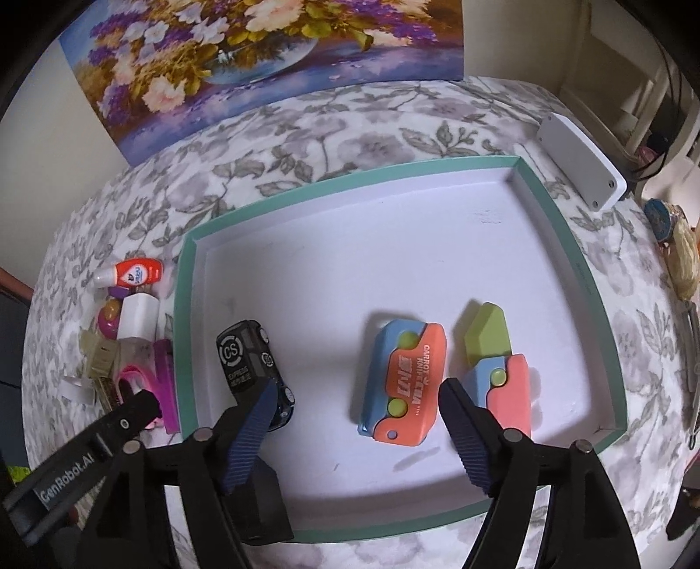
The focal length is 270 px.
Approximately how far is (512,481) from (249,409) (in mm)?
84

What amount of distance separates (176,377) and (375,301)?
0.147 m

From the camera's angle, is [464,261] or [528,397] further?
[464,261]

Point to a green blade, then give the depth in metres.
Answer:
(495, 350), 0.142 metres

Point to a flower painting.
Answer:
[263, 57]

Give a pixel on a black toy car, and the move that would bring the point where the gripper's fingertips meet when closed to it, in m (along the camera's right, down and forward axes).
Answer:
(245, 363), offset (-0.065, -0.004, 0.017)

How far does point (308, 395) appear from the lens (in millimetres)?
164

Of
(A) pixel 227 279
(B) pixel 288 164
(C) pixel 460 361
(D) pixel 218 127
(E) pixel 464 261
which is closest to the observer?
(C) pixel 460 361

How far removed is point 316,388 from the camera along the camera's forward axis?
0.165 metres

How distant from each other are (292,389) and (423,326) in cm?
9.1

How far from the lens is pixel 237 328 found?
15.7 centimetres

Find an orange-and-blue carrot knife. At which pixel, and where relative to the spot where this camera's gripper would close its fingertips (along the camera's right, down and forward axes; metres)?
(407, 381), offset (0.027, 0.002, 0.009)

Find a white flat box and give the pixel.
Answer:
(578,162)

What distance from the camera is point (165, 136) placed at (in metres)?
0.297

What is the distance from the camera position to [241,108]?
0.961 ft

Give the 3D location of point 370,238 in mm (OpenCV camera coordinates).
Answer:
(12, -51, 192)

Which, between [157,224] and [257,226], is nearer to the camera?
[257,226]

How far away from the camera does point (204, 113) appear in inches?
11.16

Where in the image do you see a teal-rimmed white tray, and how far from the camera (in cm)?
(582, 280), 14.2 cm

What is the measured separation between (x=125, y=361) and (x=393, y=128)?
367 mm

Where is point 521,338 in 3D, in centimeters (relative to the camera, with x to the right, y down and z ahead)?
(11.2, 2.0, 15.6)

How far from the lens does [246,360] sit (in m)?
0.147

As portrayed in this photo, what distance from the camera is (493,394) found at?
0.130 m
